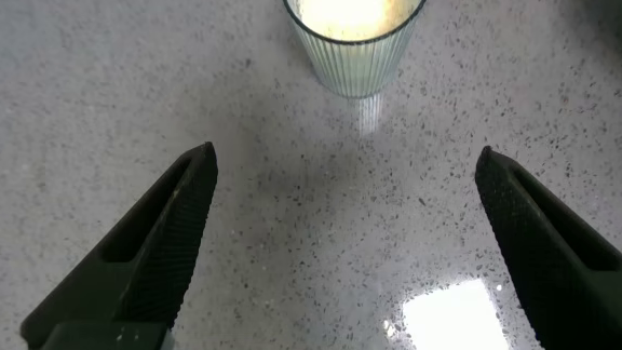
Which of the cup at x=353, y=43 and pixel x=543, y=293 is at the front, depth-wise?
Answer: Pixel x=543, y=293.
